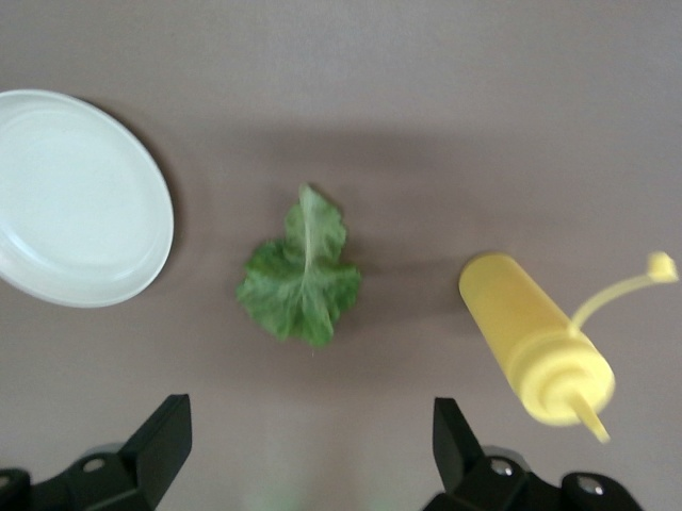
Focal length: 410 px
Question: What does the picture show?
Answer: A white plate, a green leaf and a yellow squeeze bottle on a plain grayish surface, with two black gripper fingers at the bottom edge.

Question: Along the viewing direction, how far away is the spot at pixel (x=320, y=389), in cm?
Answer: ~48.0 cm.

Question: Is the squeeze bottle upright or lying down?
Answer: Lying on its side

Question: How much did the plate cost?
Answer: I can't tell the plate's price from the photo.

